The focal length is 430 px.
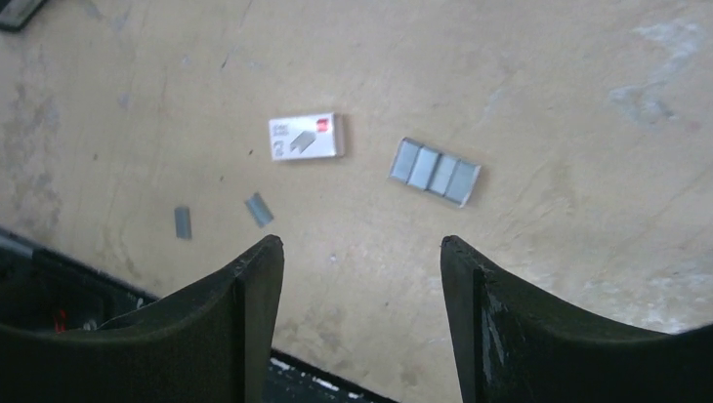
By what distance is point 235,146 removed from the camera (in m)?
0.35

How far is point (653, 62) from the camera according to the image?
0.23 m

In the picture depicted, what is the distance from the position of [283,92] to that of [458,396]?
0.861 ft

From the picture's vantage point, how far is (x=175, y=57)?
0.37 metres

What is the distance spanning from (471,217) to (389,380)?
0.473ft

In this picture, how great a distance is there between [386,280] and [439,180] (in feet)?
0.29

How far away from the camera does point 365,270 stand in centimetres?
32.2

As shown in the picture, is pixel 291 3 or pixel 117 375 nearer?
pixel 117 375

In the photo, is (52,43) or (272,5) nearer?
(272,5)

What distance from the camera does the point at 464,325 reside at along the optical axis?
114 millimetres

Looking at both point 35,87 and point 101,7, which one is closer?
point 101,7

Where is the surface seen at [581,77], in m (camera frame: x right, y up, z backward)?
(0.133, 0.073, -0.246)

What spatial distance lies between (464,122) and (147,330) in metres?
0.24

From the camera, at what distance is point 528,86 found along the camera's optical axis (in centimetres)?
25.8

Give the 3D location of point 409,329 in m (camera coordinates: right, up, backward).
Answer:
(0.040, -0.095, -0.314)

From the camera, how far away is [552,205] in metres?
0.26

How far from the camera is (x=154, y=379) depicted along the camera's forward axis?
6.0cm

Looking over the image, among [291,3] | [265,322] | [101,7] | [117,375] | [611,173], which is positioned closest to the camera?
[117,375]

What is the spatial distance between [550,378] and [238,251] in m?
0.33

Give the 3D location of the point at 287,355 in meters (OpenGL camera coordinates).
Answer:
(-0.058, -0.132, -0.363)

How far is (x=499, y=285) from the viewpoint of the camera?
0.314 ft

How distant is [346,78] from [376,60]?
0.03 metres

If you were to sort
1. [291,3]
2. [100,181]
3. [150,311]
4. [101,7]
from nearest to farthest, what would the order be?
1. [150,311]
2. [291,3]
3. [101,7]
4. [100,181]
